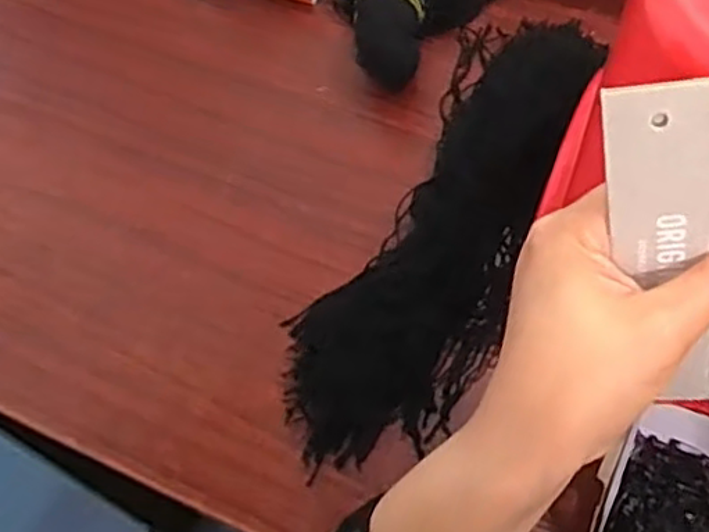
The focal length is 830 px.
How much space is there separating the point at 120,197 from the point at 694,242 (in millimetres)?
413

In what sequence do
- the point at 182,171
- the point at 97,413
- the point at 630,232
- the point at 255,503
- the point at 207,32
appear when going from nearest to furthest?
the point at 630,232, the point at 255,503, the point at 97,413, the point at 182,171, the point at 207,32

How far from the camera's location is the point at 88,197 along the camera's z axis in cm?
57.8

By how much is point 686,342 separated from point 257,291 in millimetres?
300

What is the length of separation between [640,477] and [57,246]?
1.254 ft

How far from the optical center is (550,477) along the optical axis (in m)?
0.251

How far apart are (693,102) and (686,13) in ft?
0.217

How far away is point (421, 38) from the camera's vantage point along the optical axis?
567mm

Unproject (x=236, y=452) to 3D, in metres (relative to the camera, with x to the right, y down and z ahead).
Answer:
(-0.058, 0.095, 0.457)

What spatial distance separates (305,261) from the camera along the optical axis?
503mm

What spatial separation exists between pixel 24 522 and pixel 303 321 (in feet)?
3.097

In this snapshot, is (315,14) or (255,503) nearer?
(255,503)

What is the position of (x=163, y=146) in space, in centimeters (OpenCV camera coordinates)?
(-12.5, -8.2, 58.6)

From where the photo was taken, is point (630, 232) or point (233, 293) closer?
point (630, 232)

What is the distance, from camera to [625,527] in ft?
1.258

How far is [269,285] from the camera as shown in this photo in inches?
19.63

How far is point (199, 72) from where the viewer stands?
617 millimetres

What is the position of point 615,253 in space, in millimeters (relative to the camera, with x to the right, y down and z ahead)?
(82, -4, 254)

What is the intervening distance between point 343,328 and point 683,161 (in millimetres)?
259

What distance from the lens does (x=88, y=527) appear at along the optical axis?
124.1 centimetres

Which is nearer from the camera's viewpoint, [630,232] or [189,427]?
[630,232]

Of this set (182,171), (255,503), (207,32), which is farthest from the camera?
(207,32)

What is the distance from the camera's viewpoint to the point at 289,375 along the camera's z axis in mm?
460
